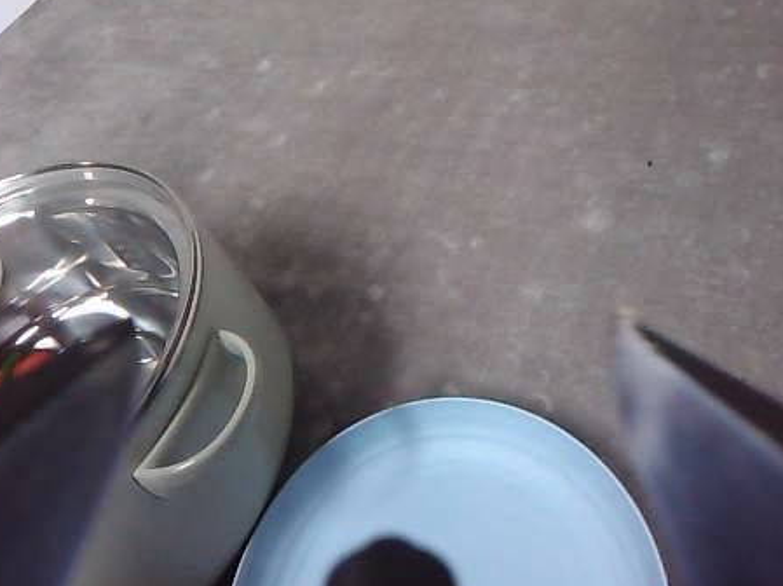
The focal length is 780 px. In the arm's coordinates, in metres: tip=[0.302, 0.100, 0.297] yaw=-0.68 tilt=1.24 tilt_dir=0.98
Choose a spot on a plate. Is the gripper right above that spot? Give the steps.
Plate: at (506, 501)
Where the gripper would land: below the picture
Gap right in the picture ≈ -0.005 m
Gap up in the picture ≈ 0.108 m
Picture right, in the arm's axes = (cos(yaw), sin(yaw)) = (cos(-0.68), sin(-0.68)) = (0.778, -0.629)
Picture up, in the arm's axes = (-sin(yaw), cos(yaw)) = (0.629, 0.778)
Move = gap right × picture right + gap up × picture up = -0.005 × (0.778, -0.629) + 0.108 × (0.629, 0.778) = (0.064, 0.087) m
New position = tip + move = (0.302, 0.100) + (0.064, 0.087) = (0.366, 0.187) m
Distance to move = √(0.064² + 0.087²) = 0.108 m
Lined up (within 0.02 m)? 0.108 ≥ 0.02, so no
